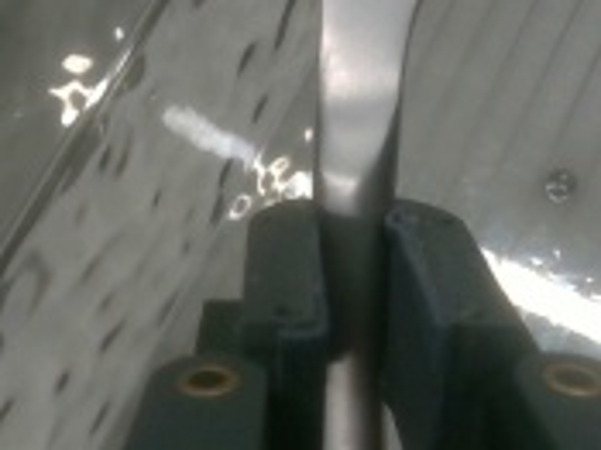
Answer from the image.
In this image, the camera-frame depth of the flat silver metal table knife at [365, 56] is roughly 9 cm.
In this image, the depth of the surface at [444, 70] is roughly 20 cm.
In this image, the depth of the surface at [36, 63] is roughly 18 cm.
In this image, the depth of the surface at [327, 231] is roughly 9 cm.
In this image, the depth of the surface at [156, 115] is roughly 15 cm.
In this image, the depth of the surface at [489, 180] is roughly 19 cm.
